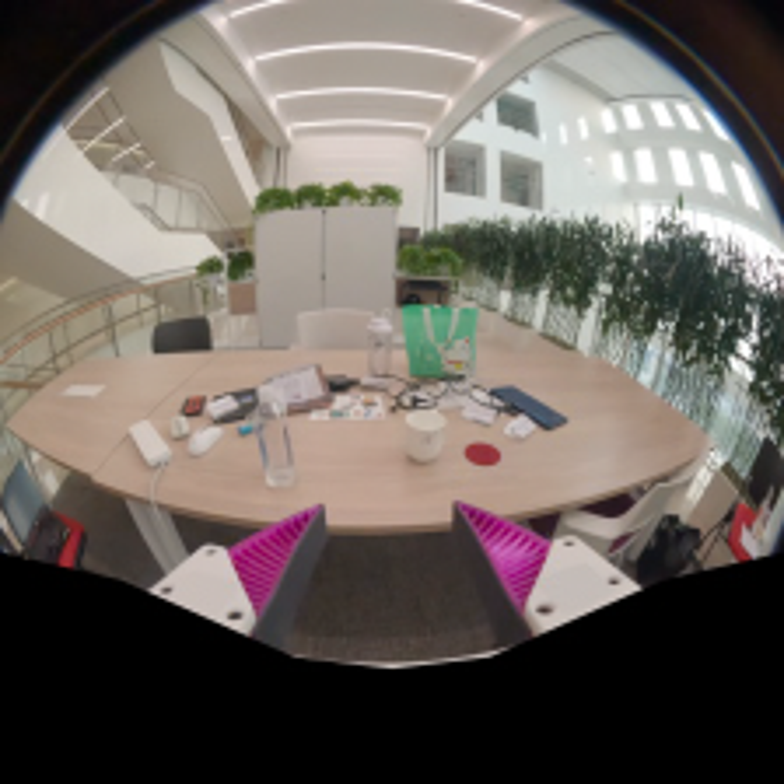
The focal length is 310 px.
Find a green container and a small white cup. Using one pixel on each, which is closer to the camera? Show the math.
Green container: at (435, 341), depth: about 105.4 cm
Small white cup: at (425, 439), depth: about 63.8 cm
Compare the depths: 63.8 < 105.4
Closer: small white cup
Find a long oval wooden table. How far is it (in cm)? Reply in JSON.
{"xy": [351, 467], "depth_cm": 64.0}
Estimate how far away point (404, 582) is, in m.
1.319
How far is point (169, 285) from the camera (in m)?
3.602
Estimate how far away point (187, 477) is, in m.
0.540
